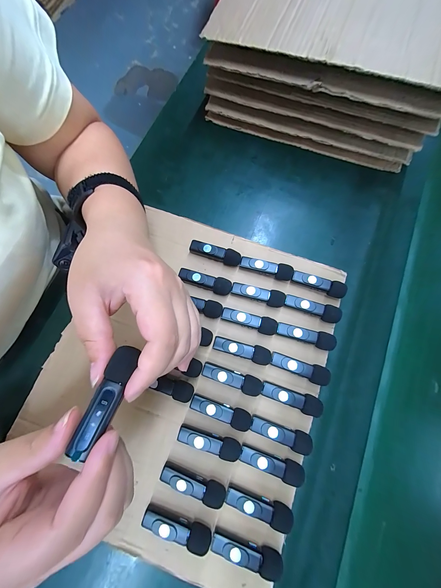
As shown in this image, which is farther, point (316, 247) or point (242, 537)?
point (316, 247)

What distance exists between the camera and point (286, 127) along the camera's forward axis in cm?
31.3

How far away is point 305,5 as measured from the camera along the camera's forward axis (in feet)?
0.781

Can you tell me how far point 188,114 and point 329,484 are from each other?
50.8cm

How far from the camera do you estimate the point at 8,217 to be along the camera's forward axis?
178mm

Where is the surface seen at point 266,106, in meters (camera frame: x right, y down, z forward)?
(0.063, -0.253, 0.300)

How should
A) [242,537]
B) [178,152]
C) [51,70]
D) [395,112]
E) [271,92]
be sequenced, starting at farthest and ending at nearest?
1. [178,152]
2. [271,92]
3. [395,112]
4. [242,537]
5. [51,70]

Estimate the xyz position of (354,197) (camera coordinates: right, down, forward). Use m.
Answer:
(0.188, -0.135, 0.310)

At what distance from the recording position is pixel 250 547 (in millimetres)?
203

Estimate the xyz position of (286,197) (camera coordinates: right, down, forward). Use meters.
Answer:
(0.094, -0.136, 0.313)

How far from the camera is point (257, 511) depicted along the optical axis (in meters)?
0.207

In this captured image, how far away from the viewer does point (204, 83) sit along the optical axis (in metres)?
0.304

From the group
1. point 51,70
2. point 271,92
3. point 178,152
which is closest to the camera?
point 51,70

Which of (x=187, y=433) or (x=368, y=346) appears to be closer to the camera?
(x=187, y=433)

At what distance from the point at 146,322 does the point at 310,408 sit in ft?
0.652

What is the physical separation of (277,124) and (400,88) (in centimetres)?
13.9

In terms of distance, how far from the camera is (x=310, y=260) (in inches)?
11.26

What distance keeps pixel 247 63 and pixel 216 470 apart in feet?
1.505

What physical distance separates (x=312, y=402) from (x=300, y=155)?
0.340 metres

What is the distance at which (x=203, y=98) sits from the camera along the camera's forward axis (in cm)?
32.1

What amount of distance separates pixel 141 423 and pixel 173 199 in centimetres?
27.9

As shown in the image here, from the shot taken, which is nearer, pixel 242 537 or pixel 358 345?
pixel 242 537

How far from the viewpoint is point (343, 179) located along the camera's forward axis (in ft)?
1.045
